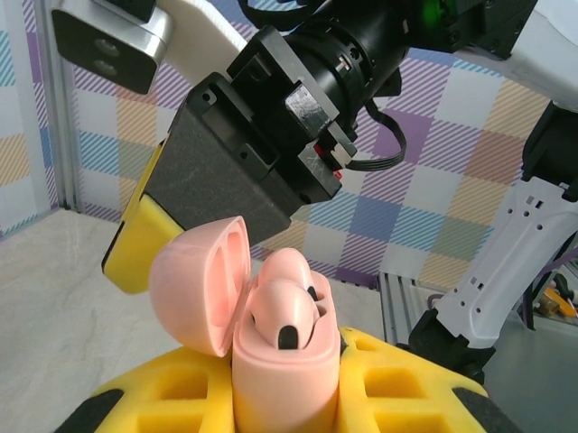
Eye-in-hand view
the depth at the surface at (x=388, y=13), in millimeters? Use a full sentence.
The camera depth at the surface at (x=388, y=13) is 185 millimetres.

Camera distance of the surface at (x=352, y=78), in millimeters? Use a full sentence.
The surface at (x=352, y=78) lies at roughly 170 millimetres from the camera.

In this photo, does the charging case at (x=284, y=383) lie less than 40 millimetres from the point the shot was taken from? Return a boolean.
false

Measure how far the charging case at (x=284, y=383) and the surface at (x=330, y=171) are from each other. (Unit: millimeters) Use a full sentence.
The distance from the charging case at (x=284, y=383) to the surface at (x=330, y=171) is 102 millimetres.

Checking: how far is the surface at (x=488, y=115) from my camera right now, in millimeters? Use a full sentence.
The camera depth at the surface at (x=488, y=115) is 618 millimetres.

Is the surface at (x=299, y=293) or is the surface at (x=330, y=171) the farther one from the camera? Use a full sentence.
Ranking the surface at (x=299, y=293) and the surface at (x=330, y=171) by depth, the farther comes out as the surface at (x=330, y=171).

